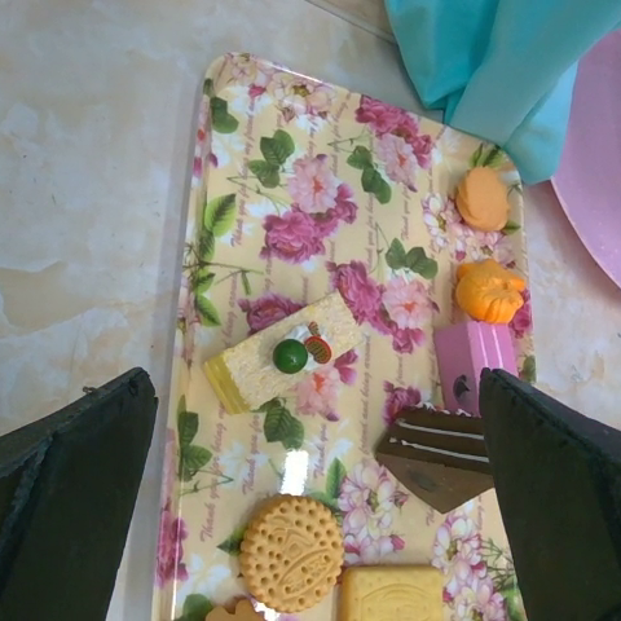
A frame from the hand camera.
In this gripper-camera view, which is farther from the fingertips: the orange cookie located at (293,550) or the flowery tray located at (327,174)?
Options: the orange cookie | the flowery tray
the flowery tray
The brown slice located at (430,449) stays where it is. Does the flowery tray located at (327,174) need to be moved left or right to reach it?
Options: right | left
right
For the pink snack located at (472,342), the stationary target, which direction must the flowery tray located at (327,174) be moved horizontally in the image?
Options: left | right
right
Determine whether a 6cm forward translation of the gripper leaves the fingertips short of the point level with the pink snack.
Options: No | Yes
Yes
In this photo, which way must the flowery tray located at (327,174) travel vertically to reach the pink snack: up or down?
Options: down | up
down
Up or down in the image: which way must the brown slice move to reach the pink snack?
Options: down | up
up
